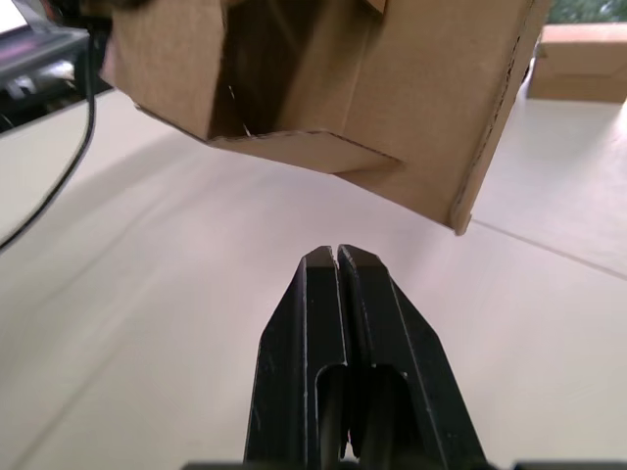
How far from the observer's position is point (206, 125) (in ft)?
0.43

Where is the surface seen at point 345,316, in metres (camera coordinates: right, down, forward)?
(0.006, 0.015, 0.071)

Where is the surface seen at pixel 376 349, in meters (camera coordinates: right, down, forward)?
(0.010, 0.019, 0.062)

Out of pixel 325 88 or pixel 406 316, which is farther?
pixel 325 88

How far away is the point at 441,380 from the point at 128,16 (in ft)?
0.57

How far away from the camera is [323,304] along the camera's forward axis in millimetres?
70

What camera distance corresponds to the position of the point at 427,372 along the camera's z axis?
60mm

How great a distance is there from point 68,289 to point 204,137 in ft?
0.81

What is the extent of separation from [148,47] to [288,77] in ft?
0.18

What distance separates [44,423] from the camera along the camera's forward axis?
0.22 metres

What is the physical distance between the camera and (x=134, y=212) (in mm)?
360

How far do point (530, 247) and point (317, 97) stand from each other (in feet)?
0.59

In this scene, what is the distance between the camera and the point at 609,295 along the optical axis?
223mm

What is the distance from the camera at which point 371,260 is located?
0.266 ft

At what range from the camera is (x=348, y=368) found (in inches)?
2.44

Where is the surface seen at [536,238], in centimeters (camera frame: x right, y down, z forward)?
(16.2, 0.3, 27.5)

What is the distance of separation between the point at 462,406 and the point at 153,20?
0.520 feet

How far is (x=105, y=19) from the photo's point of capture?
180mm

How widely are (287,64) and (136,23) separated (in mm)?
62
